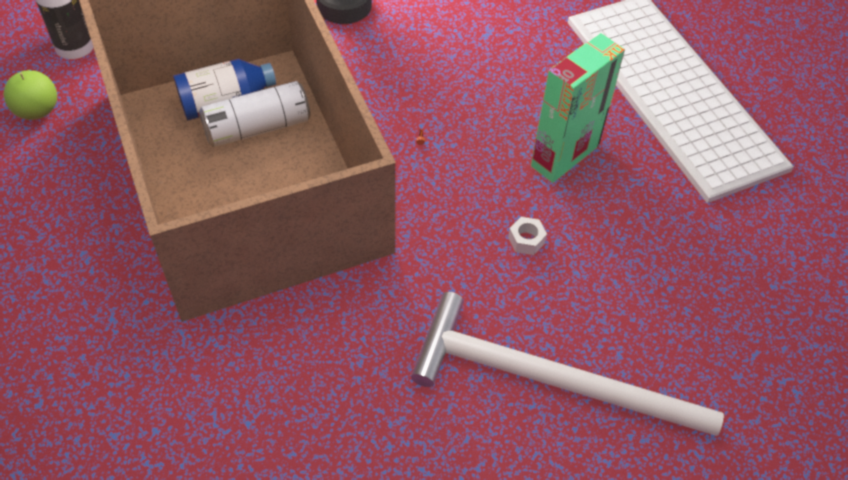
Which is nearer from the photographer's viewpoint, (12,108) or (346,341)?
(346,341)

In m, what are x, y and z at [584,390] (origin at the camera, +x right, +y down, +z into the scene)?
(0.173, 0.162, 1.013)

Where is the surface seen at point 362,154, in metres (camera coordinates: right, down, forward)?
(-0.071, -0.099, 1.089)

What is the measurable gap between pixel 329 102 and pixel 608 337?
447mm

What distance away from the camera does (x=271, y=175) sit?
3.906ft

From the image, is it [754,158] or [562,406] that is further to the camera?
[754,158]

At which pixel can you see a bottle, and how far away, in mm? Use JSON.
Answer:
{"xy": [220, 84], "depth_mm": 1205}

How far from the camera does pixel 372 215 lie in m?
1.05

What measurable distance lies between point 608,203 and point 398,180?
10.47 inches

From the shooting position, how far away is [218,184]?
1.18 meters

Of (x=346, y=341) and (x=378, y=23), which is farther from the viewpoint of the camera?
(x=378, y=23)

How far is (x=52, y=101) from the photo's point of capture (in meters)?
1.22

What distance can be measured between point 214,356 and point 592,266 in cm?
45.2

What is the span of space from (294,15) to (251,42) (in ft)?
0.29

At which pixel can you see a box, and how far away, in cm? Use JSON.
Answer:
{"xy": [576, 106], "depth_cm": 109.8}

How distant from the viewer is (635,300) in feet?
3.62

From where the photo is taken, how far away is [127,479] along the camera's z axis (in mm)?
962

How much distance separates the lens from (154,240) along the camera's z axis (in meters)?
0.94

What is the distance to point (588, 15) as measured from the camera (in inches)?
53.45
